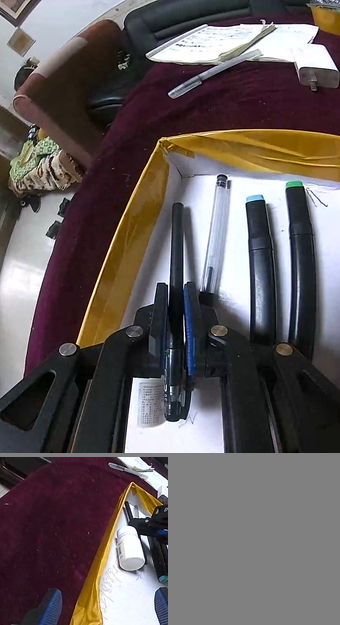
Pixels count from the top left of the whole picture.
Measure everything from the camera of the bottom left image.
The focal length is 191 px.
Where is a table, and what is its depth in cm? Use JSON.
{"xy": [9, 556], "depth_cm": 16.5}
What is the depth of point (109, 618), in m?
0.191
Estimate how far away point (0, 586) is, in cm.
14.2
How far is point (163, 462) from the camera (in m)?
1.469
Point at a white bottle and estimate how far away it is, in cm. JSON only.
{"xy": [130, 545], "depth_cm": 24.7}
